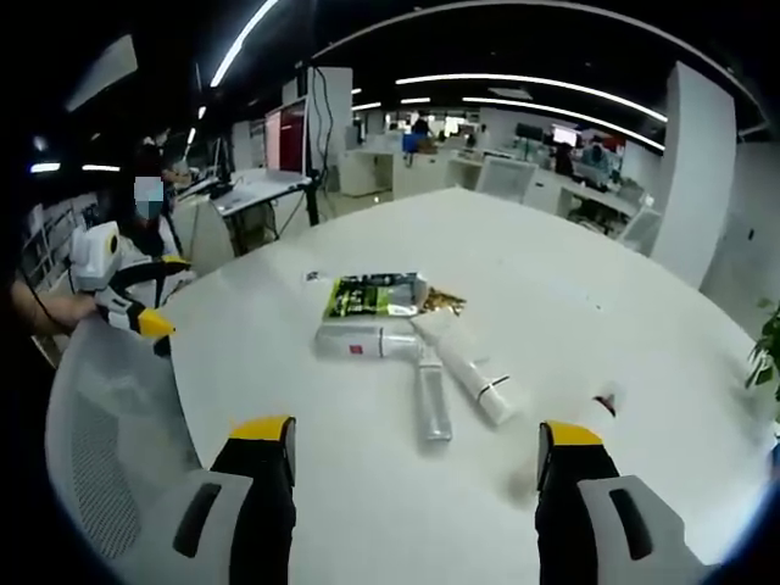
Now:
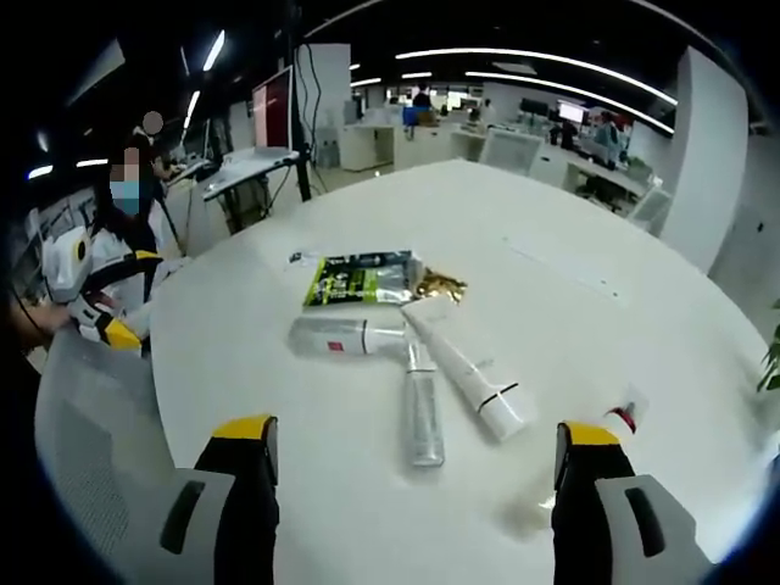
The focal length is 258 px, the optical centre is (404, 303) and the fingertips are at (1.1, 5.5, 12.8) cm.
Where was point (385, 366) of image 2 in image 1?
[399, 365]
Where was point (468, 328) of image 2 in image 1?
[467, 334]
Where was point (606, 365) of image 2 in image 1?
[590, 362]
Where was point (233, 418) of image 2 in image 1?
[252, 418]
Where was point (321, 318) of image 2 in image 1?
[342, 326]
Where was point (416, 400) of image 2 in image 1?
[426, 388]
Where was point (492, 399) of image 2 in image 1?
[489, 387]
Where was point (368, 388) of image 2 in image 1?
[384, 383]
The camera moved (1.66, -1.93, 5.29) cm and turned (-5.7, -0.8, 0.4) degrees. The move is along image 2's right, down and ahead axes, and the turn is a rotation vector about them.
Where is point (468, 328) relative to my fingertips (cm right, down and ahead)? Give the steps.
In image 1: (467, 334)
Lens distortion: small
Without the rotation = (467, 334) rotated by (5.7, 0.8, -0.4) degrees = (471, 308)
Shift in y = 308 - 328 = -20 px
Pixels from centre = 308 - 303 = 5 px
Depth = (focal length * move down - pixels from centre * move ahead) / shift = (258 * (-1.93) - 5 * 5.29) / (-20) = (-497.94 - 26.45) / (-20) = -524.39 / (-20) = 26.2 cm
Right of the camera ~ 6.7 cm
Down from the camera ~ 2.6 cm
Offset = (right, down, depth) - fingertips = (6.7, 2.6, 26.2) - (1.1, 5.5, 12.8) = (5.6, -2.9, 13.4) cm
Would the fingertips close on that exact spot? no
